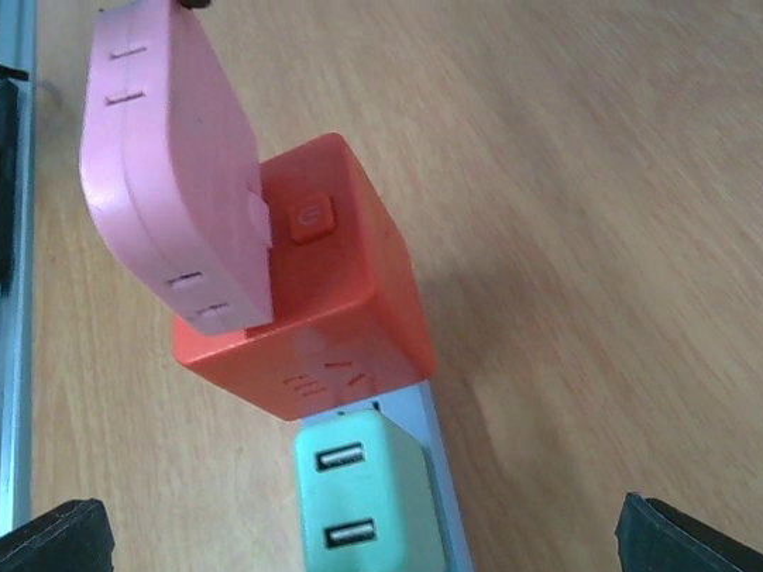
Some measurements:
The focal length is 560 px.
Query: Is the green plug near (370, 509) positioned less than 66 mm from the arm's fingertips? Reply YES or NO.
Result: YES
